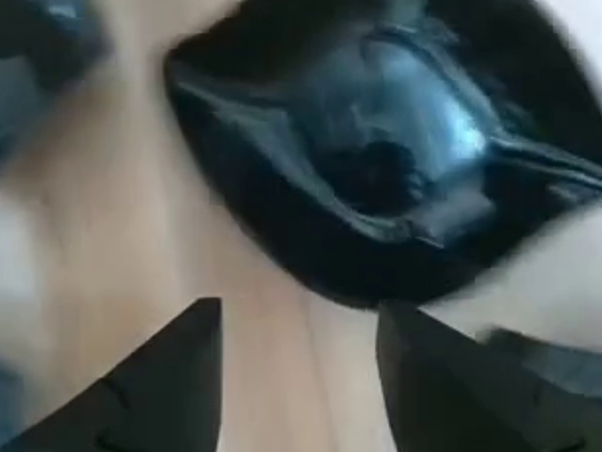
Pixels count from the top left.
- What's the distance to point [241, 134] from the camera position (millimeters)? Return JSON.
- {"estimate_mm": 149}
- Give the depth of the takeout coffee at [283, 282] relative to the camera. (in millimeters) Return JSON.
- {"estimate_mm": null}
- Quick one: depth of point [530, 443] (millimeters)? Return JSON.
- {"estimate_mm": 64}
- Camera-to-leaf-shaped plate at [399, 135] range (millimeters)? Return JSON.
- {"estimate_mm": 151}
